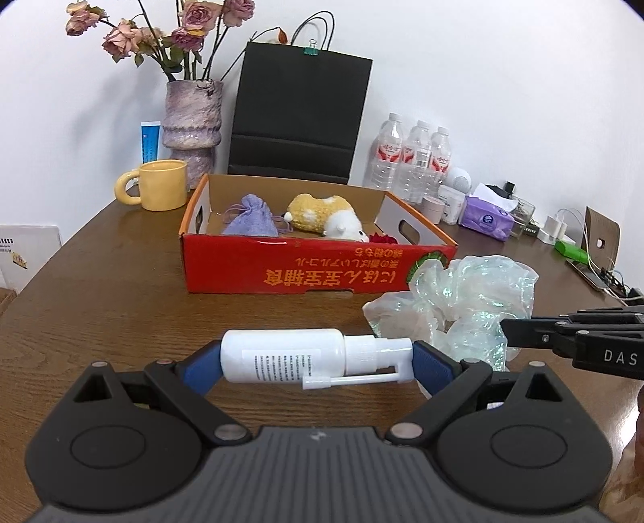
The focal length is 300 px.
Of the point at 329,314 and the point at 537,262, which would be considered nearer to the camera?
the point at 329,314

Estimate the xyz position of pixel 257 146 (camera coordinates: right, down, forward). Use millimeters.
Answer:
(-124, -247, 556)

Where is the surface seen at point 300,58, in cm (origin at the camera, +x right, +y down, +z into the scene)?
(-3.8, -40.8, 47.6)

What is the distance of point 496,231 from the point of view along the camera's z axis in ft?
2.141

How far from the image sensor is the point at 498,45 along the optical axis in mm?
566

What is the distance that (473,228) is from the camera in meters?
0.674

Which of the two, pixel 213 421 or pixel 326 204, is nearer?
pixel 213 421

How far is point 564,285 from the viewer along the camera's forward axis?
0.515m

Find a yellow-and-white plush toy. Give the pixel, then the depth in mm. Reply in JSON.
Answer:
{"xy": [325, 215], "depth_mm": 452}

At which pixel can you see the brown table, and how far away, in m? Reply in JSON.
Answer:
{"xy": [101, 305], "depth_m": 0.257}

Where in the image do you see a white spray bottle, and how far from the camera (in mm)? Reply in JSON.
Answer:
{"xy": [305, 359], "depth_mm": 132}

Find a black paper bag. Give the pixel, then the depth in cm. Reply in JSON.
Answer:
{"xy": [298, 113], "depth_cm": 53.1}

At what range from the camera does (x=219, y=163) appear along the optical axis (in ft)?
2.166

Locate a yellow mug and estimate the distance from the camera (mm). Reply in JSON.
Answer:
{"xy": [159, 194], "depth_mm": 461}

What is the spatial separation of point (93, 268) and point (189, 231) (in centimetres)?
15.2

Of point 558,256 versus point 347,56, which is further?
point 558,256

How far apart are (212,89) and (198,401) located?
0.601m

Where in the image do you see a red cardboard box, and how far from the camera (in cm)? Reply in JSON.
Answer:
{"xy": [305, 271], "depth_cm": 32.1}

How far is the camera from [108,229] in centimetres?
39.3

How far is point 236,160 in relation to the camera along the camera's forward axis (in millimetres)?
566

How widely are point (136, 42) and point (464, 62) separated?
30.40 inches

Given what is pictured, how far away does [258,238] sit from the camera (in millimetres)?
286

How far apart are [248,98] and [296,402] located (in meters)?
0.535
